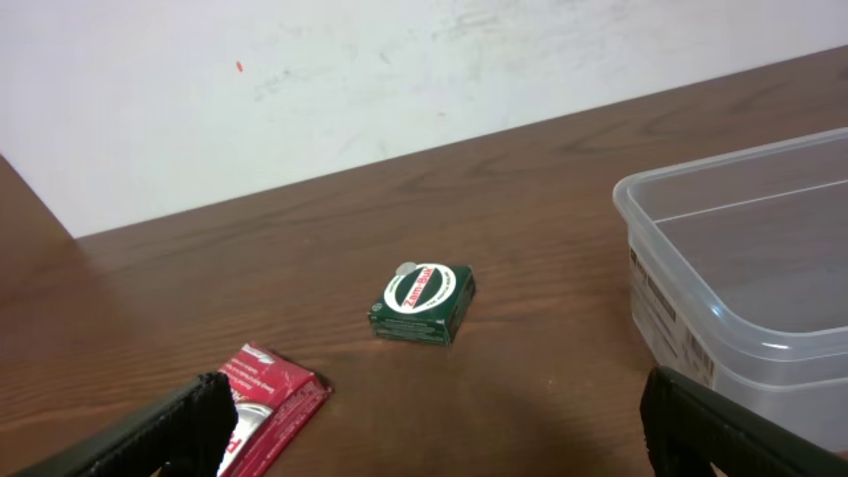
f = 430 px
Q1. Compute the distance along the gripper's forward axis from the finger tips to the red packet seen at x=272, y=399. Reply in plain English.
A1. 124 millimetres or so.

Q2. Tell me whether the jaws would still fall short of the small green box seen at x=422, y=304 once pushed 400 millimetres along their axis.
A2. No

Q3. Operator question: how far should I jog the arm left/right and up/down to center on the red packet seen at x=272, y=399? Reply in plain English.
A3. Go 95 millimetres left and 134 millimetres down.

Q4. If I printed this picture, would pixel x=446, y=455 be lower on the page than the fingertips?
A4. Yes.

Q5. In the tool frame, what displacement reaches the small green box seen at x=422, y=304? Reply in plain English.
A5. The TCP reaches the small green box seen at x=422, y=304 after a tool-frame translation of 3 millimetres left, 109 millimetres down and 191 millimetres forward.

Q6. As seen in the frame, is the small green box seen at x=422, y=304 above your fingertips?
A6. Yes.

